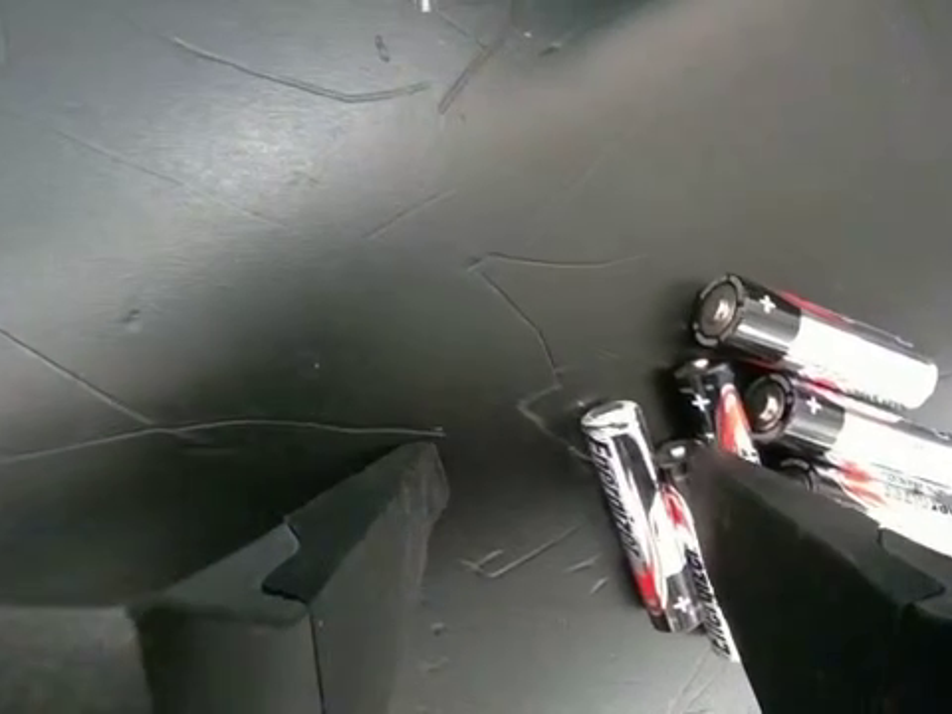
[request] Is the dark battery at (762, 324) higher or lower than the gripper's aim point in the wrist camera, and by what distance? In inches, please. No need to be exact. Return JSON. Count up as positive.
[reply] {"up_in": 1}
[request] Would the gripper have to move left or right to meet the dark battery at (762, 324)? Return JSON.
[reply] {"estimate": "right"}
